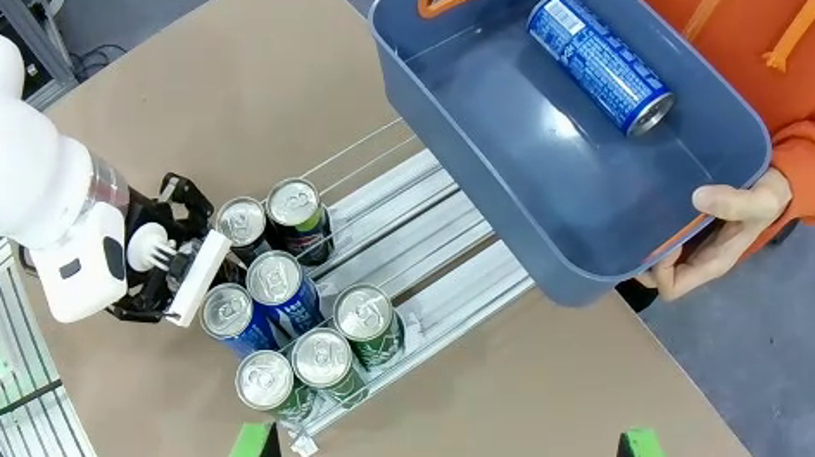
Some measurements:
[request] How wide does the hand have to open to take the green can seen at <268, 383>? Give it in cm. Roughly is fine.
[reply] about 5 centimetres
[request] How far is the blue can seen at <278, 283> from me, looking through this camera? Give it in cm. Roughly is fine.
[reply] about 54 centimetres
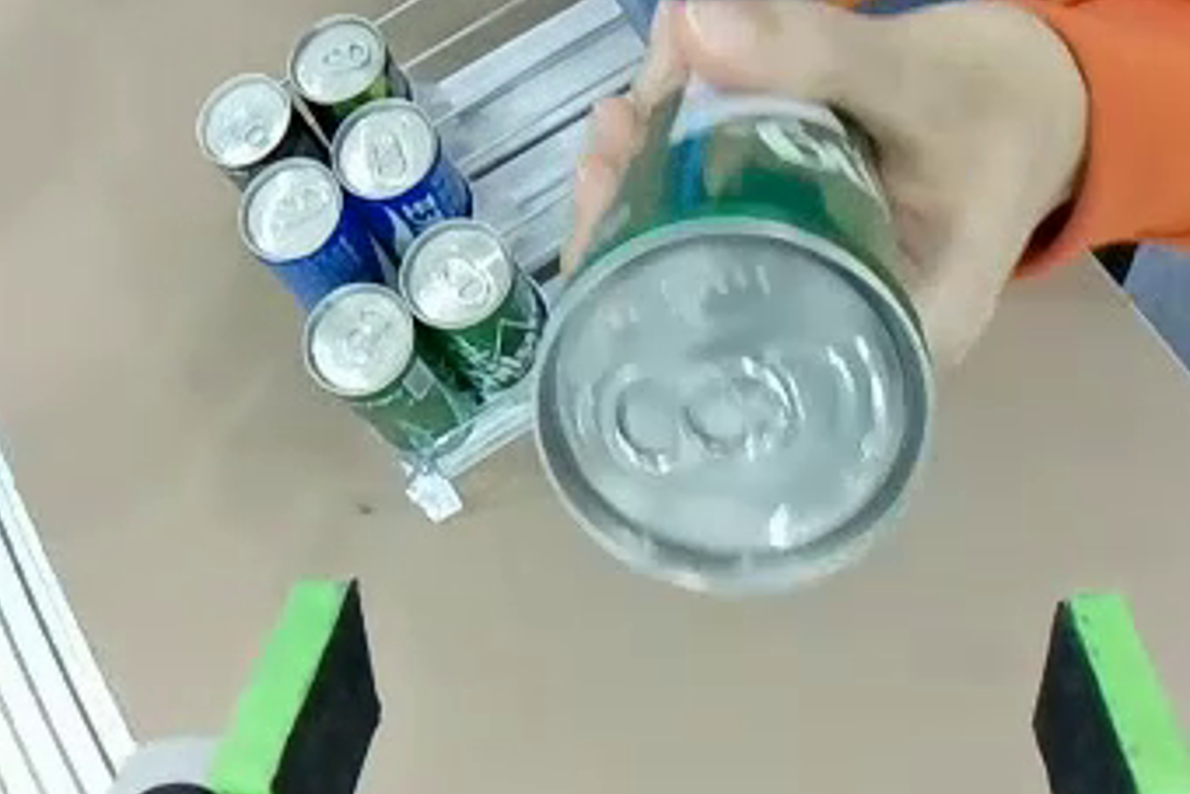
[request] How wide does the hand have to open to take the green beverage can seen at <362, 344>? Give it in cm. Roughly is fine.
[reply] about 4 centimetres
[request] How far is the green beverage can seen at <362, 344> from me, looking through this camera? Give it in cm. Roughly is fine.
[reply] about 54 centimetres
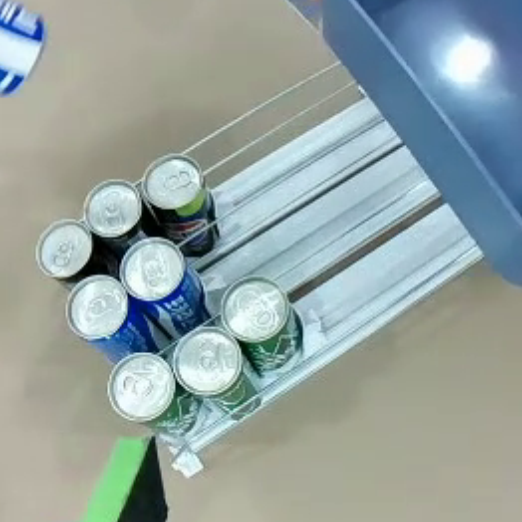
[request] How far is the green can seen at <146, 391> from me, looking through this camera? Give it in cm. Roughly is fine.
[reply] about 51 centimetres
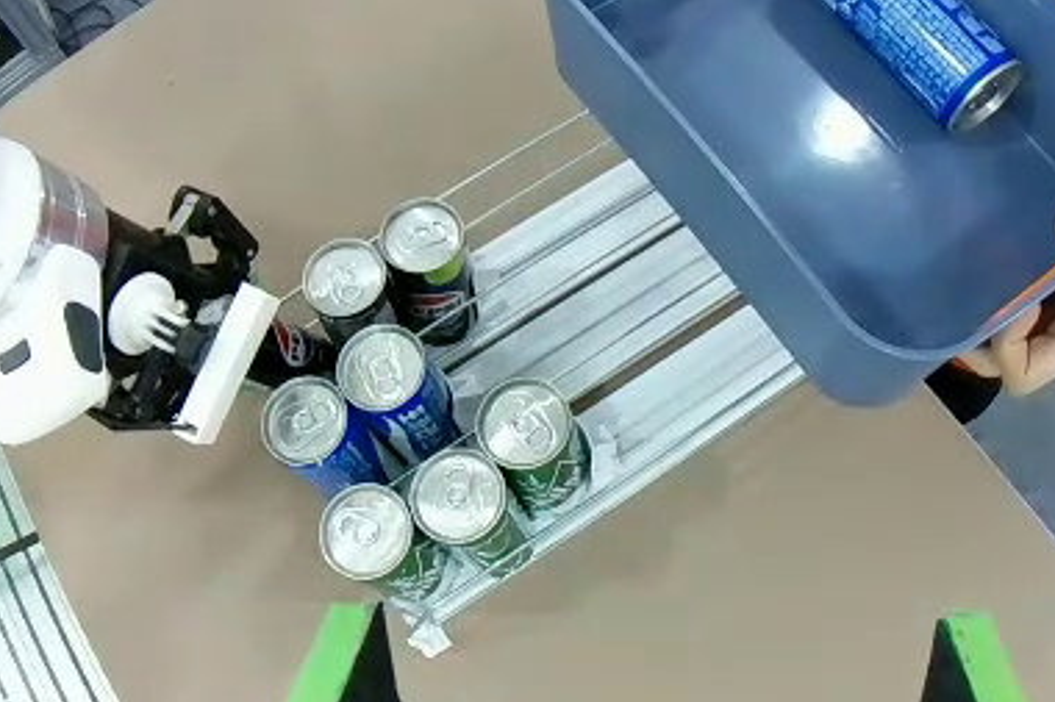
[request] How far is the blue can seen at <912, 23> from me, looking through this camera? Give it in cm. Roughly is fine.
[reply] about 47 centimetres
